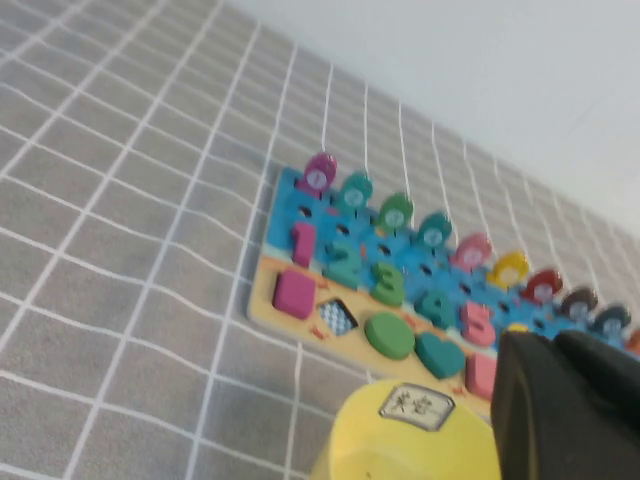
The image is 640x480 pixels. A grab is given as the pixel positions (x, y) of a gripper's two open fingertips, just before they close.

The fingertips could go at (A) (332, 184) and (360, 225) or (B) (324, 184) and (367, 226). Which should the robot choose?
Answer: A

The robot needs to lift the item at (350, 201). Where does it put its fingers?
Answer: [[338, 183], [354, 227]]

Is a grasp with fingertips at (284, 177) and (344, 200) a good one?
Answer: No

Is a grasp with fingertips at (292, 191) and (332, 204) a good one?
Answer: No

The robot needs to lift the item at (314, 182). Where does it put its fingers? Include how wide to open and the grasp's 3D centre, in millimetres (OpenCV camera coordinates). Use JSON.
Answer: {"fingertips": [[291, 177], [329, 193]], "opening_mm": 34, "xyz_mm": [-8, -47, 473]}

